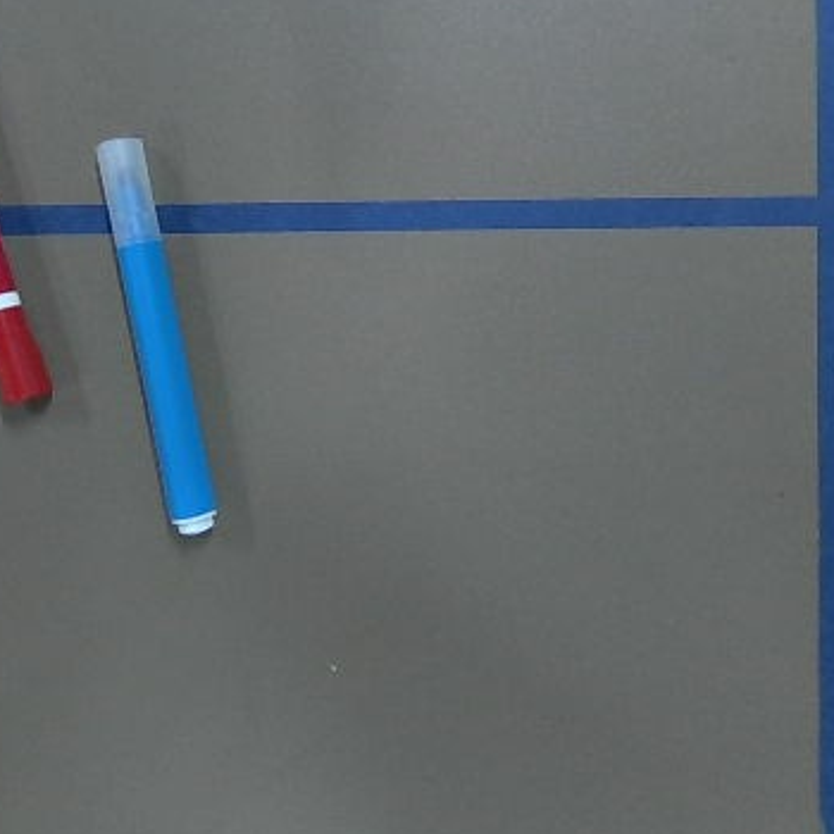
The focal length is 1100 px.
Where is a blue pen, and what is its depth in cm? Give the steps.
Location: (120, 158)
Endpoints: (116, 139), (197, 533)
Apparent span = √((197 − 116)² + (533 − 139)²) = 402 px
Real span ≈ 13.3 cm
Depth = focal length × real span / apparent span = 1100 × 13.3 / 402 = 36.4 cm
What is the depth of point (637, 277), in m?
0.37
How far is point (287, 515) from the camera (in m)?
0.37
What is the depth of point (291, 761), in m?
0.37
